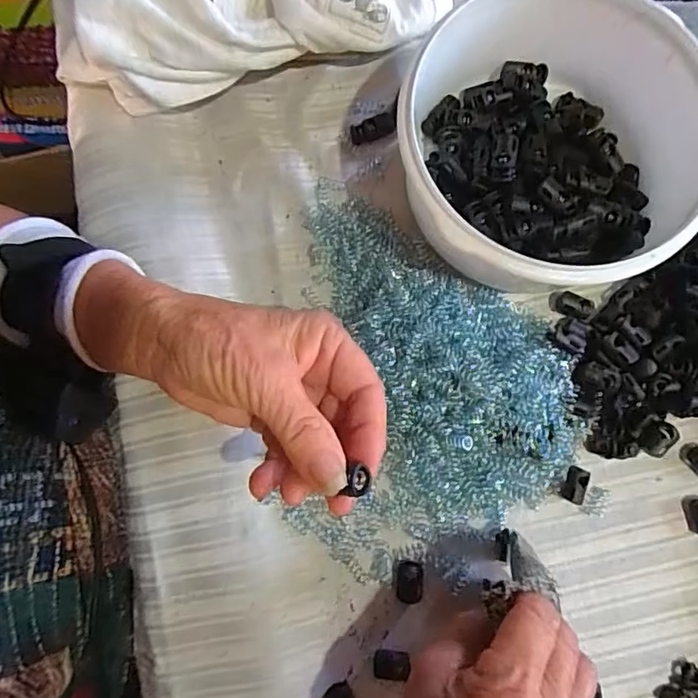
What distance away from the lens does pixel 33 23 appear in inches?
27.35

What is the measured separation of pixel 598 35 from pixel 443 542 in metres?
0.299

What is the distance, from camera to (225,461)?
30.0 centimetres

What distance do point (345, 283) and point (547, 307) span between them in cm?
12.3

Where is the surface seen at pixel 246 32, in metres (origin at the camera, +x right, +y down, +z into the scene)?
(-0.058, -0.179, 0.302)

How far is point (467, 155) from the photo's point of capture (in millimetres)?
314

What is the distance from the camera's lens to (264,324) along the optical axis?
0.790 ft

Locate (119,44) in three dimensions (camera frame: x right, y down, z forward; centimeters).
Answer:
(-12.9, -17.1, 29.9)

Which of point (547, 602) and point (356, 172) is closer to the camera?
point (547, 602)

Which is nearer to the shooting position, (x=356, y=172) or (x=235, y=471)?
(x=235, y=471)

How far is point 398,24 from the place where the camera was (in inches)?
12.69

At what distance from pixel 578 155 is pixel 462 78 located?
0.085 metres

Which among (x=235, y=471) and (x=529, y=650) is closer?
(x=529, y=650)

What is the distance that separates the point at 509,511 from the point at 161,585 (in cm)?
19.7

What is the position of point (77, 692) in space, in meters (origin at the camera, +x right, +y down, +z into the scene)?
(-0.170, 0.216, 0.338)

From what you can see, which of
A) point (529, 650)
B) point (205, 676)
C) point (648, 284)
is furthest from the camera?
point (648, 284)

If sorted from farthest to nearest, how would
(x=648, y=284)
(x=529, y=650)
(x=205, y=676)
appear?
(x=648, y=284) > (x=205, y=676) > (x=529, y=650)

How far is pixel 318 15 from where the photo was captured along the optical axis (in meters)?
0.303

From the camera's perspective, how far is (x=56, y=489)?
12.42 inches

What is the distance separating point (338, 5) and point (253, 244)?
0.470ft

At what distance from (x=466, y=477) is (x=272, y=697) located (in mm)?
154

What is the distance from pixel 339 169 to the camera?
336 millimetres

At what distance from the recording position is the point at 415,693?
0.775ft
